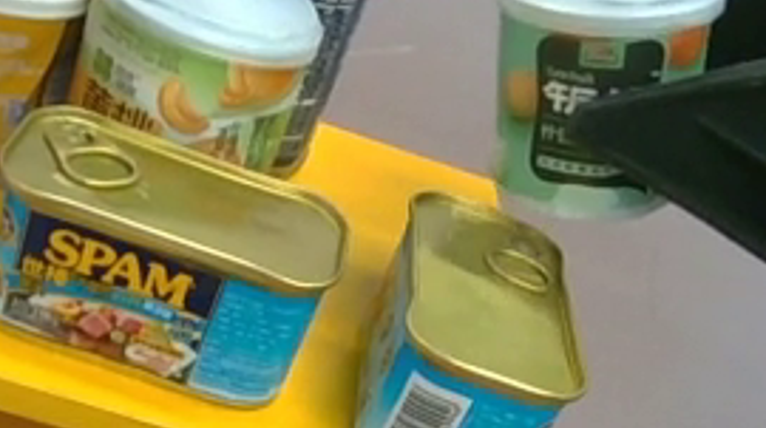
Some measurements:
[request] how wide would u say the Spam tin at (177, 265) is
[cm] Number only.
[reply] 9.0
[request] How far away does the Spam tin at (177, 265) sit from the point where this was shot in cm? Number only.
[reply] 30.3
[request] What's the camera's distance to the white-lidded can at (605, 15) in cm? Number only.
[reply] 31.2
